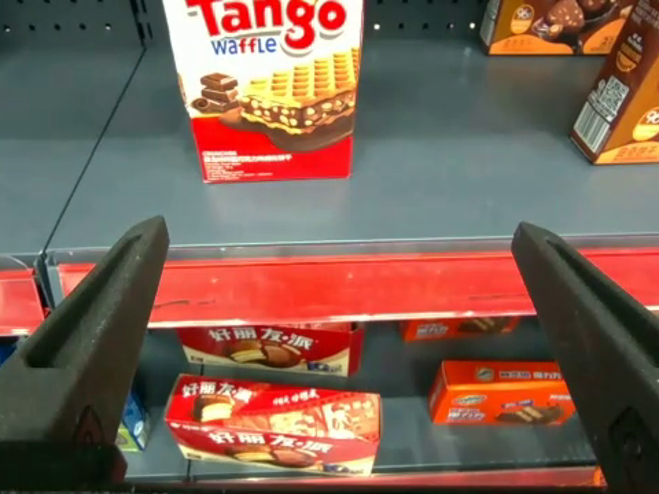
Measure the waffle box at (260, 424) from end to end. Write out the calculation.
Actual size ≈ 22.6 cm
Opposite edges: (166, 415), (379, 436)
Apparent size = √((379 - 166)² + (436 - 415)²) = 214 px
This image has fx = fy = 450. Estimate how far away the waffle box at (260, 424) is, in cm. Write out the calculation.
Distance = focal length × actual size / apparent size = 450 × 22.6 / 214 = 47.5 cm
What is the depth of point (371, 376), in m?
0.608
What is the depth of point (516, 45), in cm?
40.7
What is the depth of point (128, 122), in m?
0.323
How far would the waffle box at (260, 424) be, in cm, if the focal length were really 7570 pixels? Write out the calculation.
Distance = focal length × actual size / apparent size = 7570 × 22.6 / 214 = 799.4 cm
